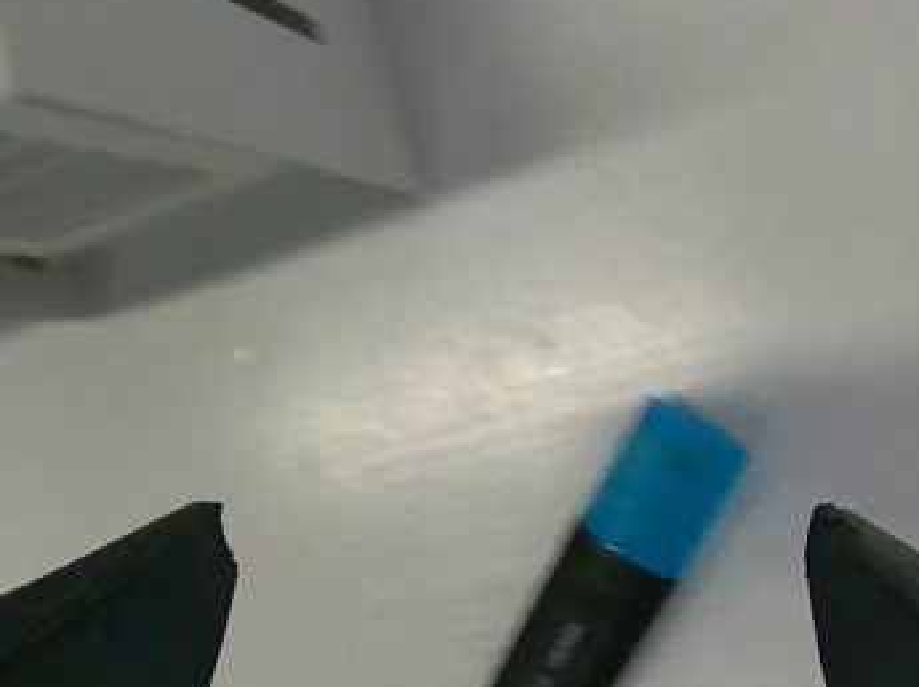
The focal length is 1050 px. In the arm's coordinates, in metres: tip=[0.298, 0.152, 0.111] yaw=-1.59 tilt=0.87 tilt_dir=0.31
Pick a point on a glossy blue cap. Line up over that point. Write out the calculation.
Glossy blue cap: at (677, 467)
Where the gripper would land: (660, 471)
Gap right in the image ≈ 0.004 m
Gap up in the image ≈ 0.001 m
Image right, in the arm's axes = (cos(yaw), sin(yaw)) = (cos(-1.59), sin(-1.59)) = (-0.019, -1.000)
Image up, in the arm's axes = (-sin(yaw), cos(yaw)) = (1.000, -0.019)
Move = gap right × image right + gap up × image up = 0.004 × (-0.019, -1.000) + 0.001 × (1.000, -0.019) = (0.001, -0.004) m
Target = tip + move = (0.298, 0.152) + (0.001, -0.004) = (0.299, 0.148) m
Distance to move = √(0.001² + (-0.004)²) = 0.004 m
Lined up already (within 0.02 m)? 0.004 < 0.02, so yes
